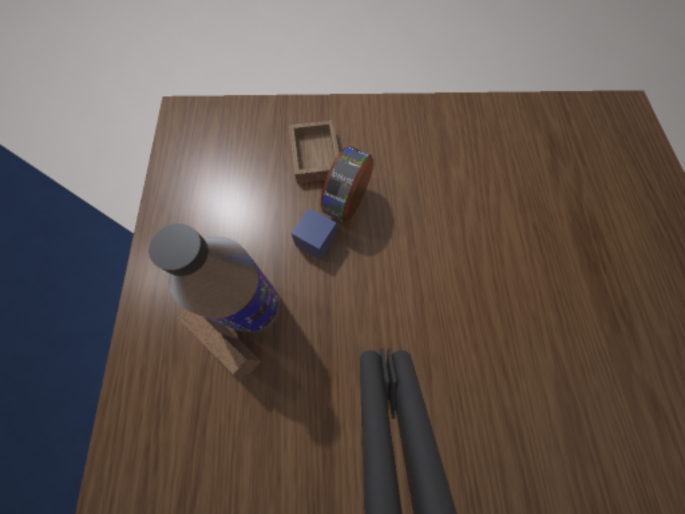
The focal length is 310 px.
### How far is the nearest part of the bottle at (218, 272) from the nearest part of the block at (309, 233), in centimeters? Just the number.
5.8

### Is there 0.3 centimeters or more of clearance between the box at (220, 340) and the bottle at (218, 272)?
Yes

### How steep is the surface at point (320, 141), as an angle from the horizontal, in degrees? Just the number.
1

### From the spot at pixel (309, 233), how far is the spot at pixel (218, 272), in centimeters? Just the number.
15.6

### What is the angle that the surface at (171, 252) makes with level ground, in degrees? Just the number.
0

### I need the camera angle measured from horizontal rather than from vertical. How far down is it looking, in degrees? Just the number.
70

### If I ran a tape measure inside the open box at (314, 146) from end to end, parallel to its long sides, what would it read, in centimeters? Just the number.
6.9

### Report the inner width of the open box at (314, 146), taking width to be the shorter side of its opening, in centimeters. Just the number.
5.0

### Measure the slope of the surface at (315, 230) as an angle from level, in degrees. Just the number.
0

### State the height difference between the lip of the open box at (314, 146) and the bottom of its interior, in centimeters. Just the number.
1.6

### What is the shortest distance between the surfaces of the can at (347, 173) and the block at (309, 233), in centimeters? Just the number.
0.5

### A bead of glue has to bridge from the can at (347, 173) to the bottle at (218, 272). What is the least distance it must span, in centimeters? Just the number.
10.2

